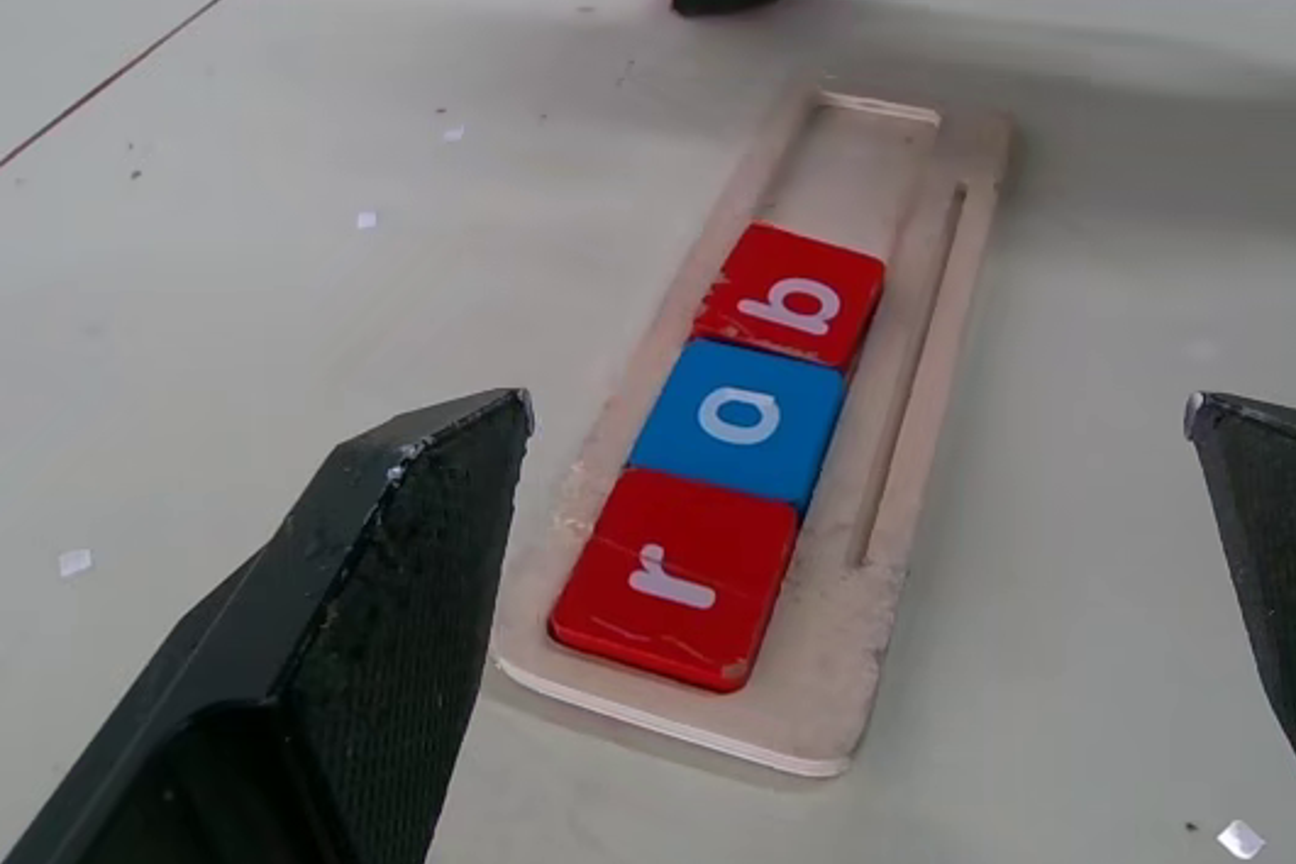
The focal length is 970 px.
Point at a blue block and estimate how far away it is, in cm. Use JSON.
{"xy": [743, 418], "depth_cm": 17.1}
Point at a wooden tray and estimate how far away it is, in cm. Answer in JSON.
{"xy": [896, 181], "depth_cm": 23.1}
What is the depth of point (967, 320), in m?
0.201
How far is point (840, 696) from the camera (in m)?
0.142
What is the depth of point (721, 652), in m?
0.142
